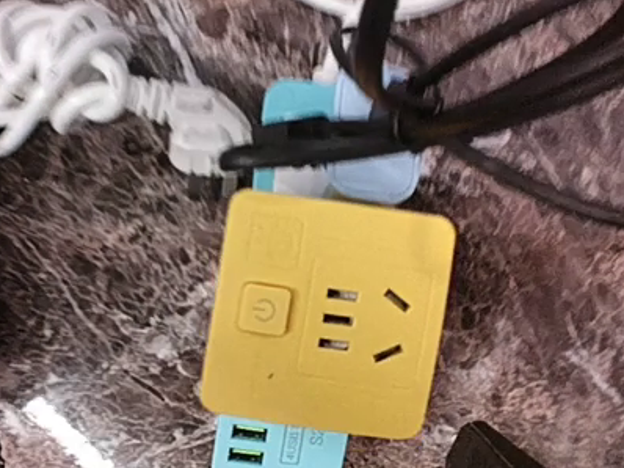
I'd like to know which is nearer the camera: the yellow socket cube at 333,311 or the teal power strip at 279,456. the yellow socket cube
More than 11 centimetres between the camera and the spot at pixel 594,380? yes
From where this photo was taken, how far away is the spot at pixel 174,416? approximately 21.6 centimetres
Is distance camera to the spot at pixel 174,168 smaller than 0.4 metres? yes
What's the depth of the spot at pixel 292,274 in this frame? approximately 13.4 centimetres
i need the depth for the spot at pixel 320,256 approximately 13.5 centimetres
